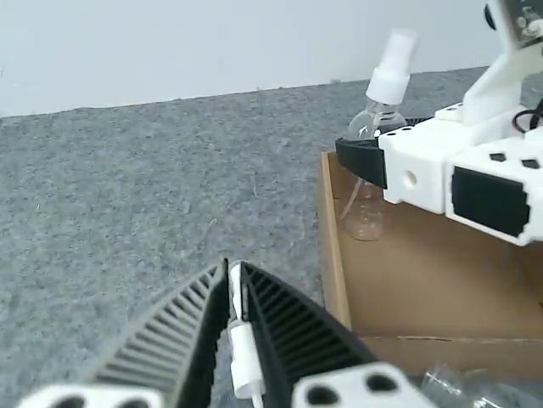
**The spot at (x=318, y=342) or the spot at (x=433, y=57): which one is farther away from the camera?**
The spot at (x=433, y=57)

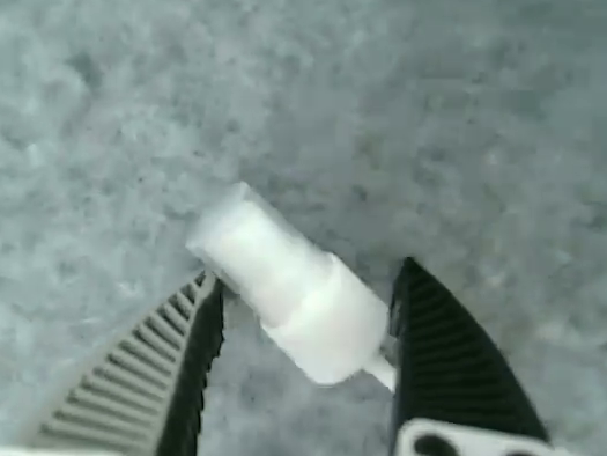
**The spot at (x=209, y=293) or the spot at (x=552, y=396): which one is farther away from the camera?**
The spot at (x=552, y=396)

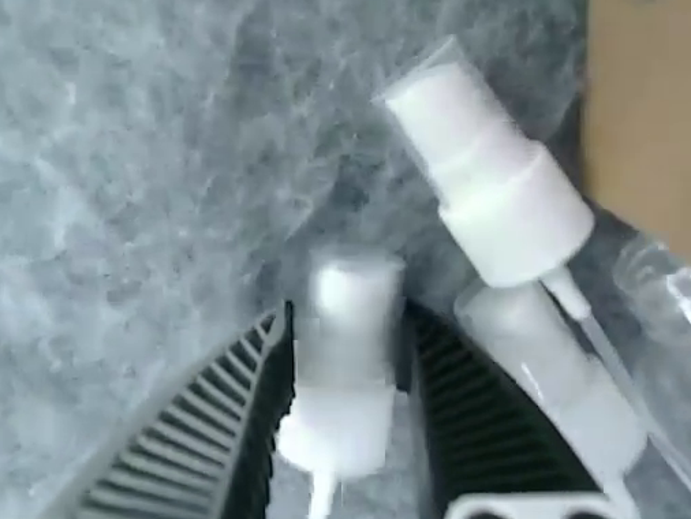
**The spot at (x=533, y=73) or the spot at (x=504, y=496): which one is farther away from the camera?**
The spot at (x=533, y=73)

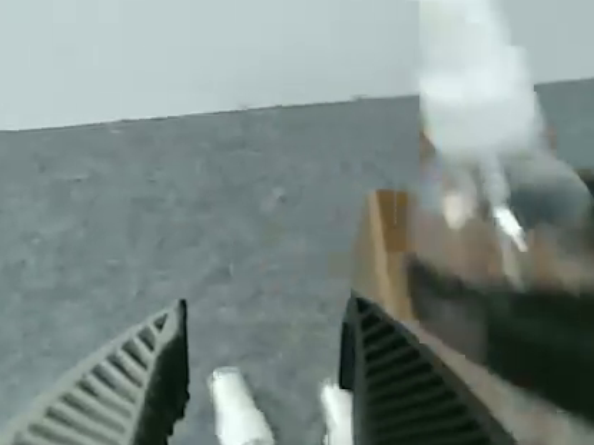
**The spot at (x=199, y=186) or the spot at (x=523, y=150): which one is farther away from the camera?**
The spot at (x=199, y=186)

